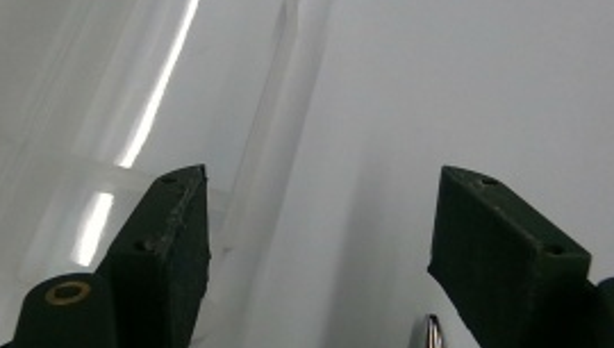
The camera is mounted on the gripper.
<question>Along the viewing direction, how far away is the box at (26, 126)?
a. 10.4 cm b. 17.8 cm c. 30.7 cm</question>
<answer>b</answer>
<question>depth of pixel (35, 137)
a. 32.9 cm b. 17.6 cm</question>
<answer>b</answer>
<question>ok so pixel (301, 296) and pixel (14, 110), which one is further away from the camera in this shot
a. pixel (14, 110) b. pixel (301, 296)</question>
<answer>a</answer>
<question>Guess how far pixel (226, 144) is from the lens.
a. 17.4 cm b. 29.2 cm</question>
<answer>a</answer>
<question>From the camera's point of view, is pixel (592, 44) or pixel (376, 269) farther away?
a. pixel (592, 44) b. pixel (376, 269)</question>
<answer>a</answer>
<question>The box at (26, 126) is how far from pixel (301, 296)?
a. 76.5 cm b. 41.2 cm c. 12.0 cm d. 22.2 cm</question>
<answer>c</answer>
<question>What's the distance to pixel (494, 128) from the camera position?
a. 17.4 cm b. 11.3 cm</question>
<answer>a</answer>
